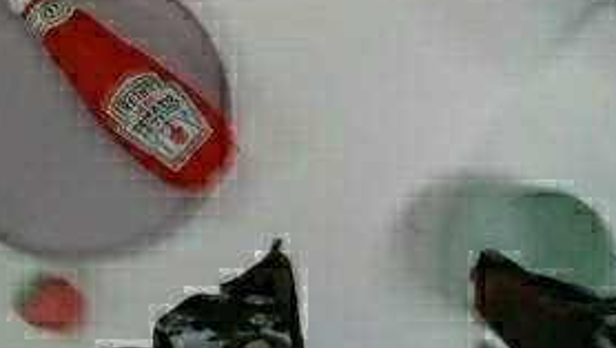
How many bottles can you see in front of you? I can see one bottle.
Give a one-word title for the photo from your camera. Tabletop
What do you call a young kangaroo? A joey
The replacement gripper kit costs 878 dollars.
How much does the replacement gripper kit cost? 878 dollars
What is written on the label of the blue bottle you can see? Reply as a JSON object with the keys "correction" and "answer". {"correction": "The bottle is red, not blue.", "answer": "The label reads Heinz tomato ketchup, though it is blurry."}
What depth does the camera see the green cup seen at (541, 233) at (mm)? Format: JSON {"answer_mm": 623}
